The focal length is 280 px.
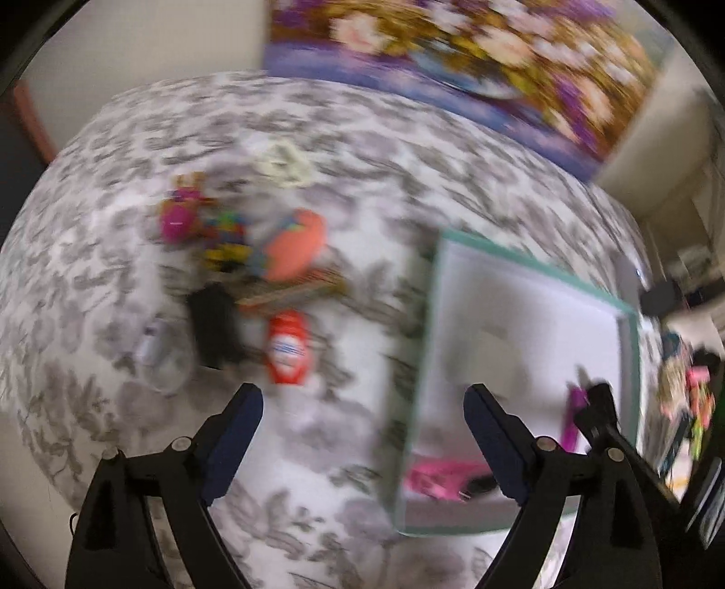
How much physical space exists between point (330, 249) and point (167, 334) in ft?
0.51

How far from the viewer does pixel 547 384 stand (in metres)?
0.21

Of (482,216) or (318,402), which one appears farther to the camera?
(482,216)

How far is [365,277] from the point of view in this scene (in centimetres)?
22.4

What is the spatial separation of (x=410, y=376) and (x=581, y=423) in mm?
147

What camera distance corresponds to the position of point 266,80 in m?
0.32

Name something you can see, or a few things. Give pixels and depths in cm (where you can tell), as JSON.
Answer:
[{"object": "black adapter", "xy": [215, 324], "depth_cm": 16.0}, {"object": "pink toy", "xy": [442, 480], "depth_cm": 14.2}, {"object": "tray", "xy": [427, 364]}, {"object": "red tube", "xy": [287, 349], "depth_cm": 18.1}, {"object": "colourful bead toy", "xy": [229, 240], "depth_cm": 18.4}]

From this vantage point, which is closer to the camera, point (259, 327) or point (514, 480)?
point (514, 480)

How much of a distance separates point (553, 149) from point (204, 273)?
0.51m

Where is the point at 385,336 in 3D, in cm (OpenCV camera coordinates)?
(1.8, 1.9, 21.1)

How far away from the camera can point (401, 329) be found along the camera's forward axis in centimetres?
21.4

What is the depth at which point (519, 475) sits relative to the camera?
0.06 meters

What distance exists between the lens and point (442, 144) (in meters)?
0.29

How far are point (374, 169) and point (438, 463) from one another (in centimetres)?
27.5

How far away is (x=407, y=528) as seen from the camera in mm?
145

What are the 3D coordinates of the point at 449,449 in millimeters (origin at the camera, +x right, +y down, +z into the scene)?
(67, 105, 186)

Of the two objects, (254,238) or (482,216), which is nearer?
(254,238)

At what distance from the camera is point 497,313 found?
0.23m
